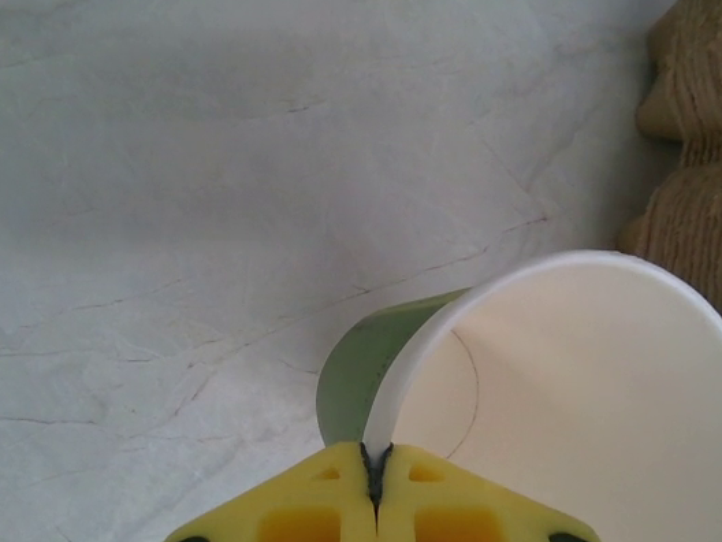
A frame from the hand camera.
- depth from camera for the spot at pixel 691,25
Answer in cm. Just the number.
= 22.1
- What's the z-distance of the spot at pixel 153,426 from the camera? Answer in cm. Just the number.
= 20.2
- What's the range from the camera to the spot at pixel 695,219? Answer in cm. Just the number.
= 19.9
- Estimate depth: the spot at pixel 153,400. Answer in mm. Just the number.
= 202
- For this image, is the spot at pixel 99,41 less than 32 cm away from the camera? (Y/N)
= Y
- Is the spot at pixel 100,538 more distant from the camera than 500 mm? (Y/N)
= N
